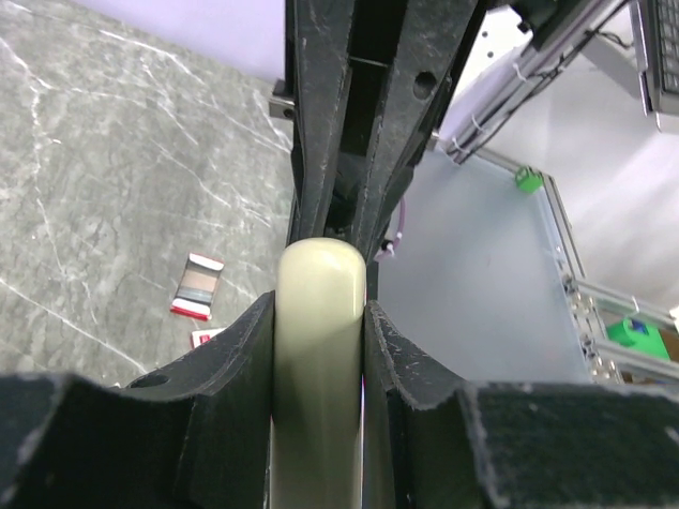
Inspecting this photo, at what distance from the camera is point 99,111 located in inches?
20.16

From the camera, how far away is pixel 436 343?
54.6cm

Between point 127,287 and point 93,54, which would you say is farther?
point 93,54

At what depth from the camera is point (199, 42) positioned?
67.4 centimetres

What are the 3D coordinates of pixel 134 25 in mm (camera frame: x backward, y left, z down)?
(-644, 317, -355)

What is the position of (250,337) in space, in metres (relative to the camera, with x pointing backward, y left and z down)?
(-0.103, 0.022, 0.020)

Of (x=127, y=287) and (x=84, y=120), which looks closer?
(x=127, y=287)

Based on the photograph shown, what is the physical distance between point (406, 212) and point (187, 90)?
36.8 cm

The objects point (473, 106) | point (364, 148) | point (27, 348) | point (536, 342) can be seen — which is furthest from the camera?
point (473, 106)

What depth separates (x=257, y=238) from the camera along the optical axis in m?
0.515

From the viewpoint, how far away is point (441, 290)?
60.0 centimetres

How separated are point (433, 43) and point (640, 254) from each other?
52.67 inches

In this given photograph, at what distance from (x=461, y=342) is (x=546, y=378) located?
0.152m

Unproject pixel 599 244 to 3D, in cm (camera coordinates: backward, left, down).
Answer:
(-115.3, -72.0, -2.7)

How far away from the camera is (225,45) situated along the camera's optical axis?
0.677 m

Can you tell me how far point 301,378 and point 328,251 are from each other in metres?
0.039

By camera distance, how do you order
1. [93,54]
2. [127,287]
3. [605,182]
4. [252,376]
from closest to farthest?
[252,376] < [127,287] < [93,54] < [605,182]

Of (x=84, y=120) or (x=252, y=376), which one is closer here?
(x=252, y=376)

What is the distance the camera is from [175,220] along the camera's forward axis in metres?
0.479

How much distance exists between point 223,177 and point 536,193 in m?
0.652

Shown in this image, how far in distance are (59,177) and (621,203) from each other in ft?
3.803

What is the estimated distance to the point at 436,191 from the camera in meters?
0.721

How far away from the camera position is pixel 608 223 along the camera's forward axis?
1.088 m
